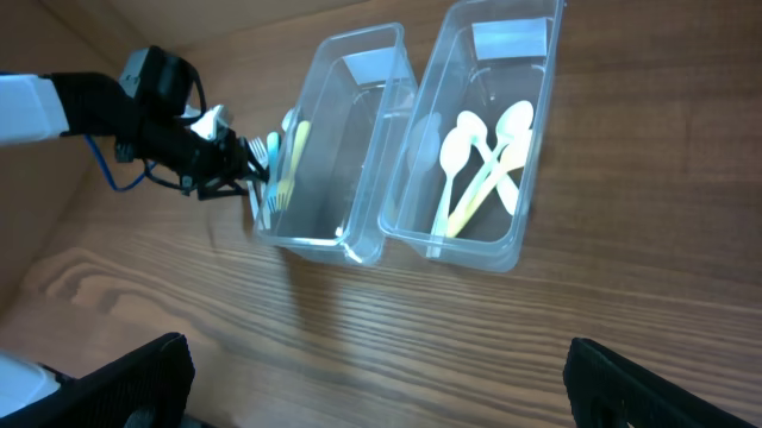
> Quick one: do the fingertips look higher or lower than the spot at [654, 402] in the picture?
higher
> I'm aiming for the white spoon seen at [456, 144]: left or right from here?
right
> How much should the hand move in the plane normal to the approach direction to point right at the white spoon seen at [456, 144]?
3.7in right; 2.0in down
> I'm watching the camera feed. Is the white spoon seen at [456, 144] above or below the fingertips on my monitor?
above
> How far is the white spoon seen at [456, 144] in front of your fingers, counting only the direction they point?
15.7in
